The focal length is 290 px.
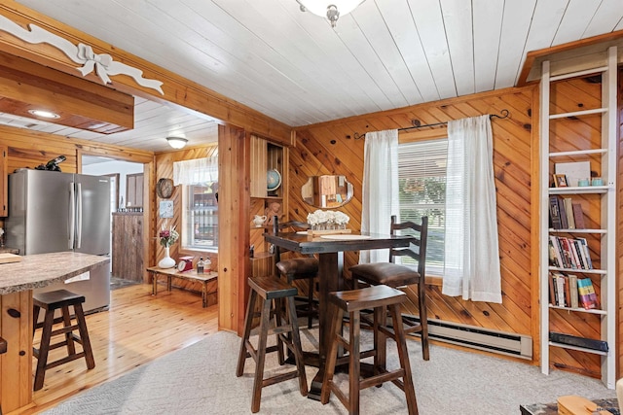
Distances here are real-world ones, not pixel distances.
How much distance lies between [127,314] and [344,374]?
2.95 m

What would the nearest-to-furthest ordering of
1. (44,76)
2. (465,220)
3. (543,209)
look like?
1. (44,76)
2. (543,209)
3. (465,220)

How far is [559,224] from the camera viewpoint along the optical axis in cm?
217

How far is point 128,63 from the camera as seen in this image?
6.22 feet

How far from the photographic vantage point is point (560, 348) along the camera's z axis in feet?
7.52

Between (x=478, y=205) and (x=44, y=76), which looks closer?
(x=44, y=76)

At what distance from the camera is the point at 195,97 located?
2.38 metres

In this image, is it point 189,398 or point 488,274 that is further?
point 488,274

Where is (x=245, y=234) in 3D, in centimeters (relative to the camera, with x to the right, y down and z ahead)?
(-68, 28, 298)

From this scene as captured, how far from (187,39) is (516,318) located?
10.7 feet

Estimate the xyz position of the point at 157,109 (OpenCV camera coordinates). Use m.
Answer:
(-1.59, -1.02, 2.99)

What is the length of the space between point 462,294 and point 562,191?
1119 mm

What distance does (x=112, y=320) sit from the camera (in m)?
3.46

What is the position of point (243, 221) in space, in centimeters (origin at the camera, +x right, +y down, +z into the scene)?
(-70, 14, 298)

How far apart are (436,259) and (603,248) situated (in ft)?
3.91

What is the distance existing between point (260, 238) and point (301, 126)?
4.88 ft

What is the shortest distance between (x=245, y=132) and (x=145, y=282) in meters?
3.75

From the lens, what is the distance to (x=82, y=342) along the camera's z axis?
7.73 feet

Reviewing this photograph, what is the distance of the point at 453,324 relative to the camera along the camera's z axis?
2.67m

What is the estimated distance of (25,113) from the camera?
6.79 ft

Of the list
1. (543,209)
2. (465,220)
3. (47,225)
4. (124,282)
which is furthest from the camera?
(124,282)

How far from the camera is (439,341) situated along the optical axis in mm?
2729

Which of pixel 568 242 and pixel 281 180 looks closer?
pixel 568 242
